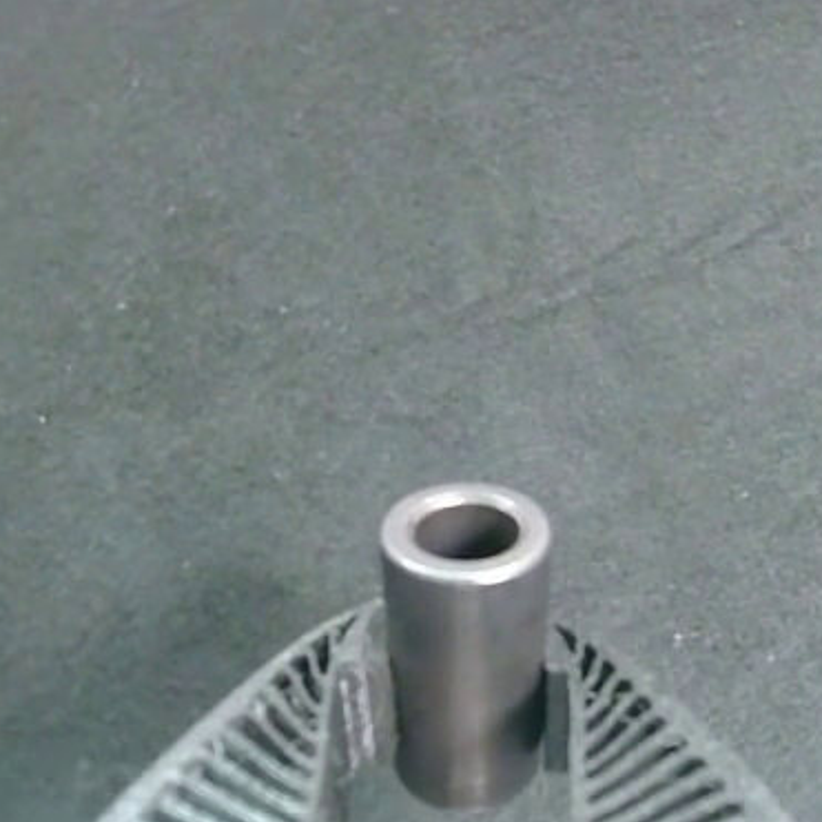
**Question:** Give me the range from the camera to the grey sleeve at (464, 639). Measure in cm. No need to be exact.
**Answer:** 11

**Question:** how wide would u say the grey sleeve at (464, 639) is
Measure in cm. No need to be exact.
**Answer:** 2

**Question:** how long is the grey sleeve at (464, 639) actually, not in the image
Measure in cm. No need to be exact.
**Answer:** 4

